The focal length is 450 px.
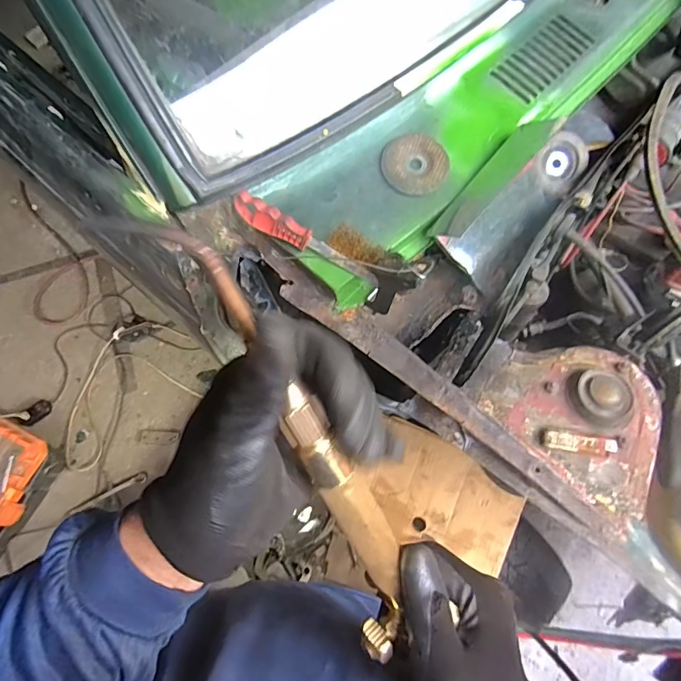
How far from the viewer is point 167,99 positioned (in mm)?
500

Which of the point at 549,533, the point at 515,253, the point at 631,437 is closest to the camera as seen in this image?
the point at 631,437

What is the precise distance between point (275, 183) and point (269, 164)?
0.023m

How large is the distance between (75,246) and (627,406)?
189.2cm

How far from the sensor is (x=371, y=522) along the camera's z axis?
0.274 meters

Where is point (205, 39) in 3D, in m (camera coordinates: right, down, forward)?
(-0.147, -0.327, 0.491)

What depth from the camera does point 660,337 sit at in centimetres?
59.0

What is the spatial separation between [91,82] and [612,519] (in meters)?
0.753

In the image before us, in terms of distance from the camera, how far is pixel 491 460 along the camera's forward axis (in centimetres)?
52.9

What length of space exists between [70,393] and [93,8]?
1339 millimetres

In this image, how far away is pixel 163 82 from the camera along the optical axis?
491 mm

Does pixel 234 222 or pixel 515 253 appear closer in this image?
pixel 234 222

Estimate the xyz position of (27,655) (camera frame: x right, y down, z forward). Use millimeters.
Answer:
(-166, 166, 239)

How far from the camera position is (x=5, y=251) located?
1.725 metres

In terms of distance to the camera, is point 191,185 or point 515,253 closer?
point 191,185

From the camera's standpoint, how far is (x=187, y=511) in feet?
0.709

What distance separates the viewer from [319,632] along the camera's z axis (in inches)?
13.64

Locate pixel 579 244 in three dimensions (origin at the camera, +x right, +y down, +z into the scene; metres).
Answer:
(0.372, -0.149, 0.702)

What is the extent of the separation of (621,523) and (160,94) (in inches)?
27.32

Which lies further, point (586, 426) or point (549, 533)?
point (549, 533)

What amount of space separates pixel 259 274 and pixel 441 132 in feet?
0.984

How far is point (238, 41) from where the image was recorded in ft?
1.650

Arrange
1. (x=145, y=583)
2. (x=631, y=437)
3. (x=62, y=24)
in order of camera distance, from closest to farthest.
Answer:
(x=145, y=583) < (x=62, y=24) < (x=631, y=437)
